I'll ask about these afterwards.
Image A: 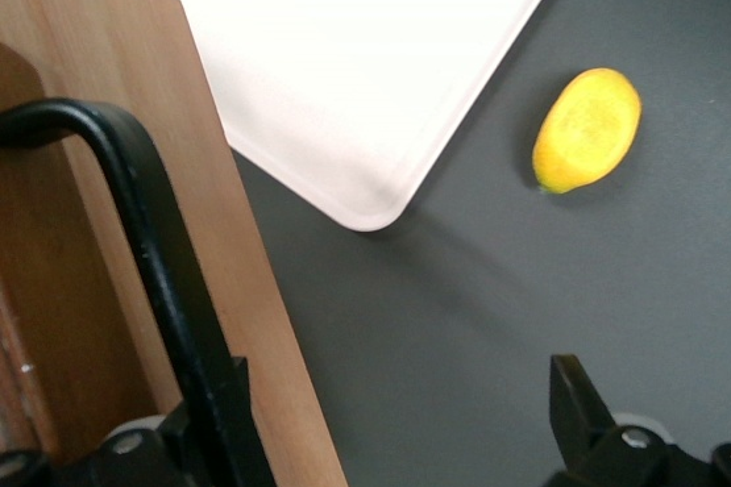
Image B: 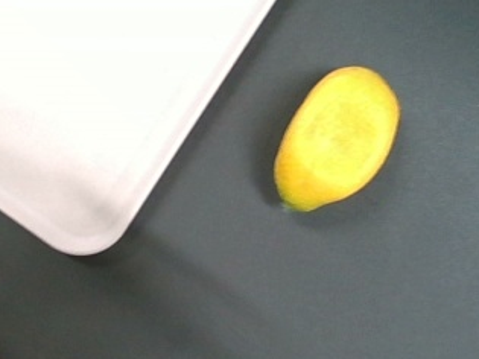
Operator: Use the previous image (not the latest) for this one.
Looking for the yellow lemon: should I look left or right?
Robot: Right.
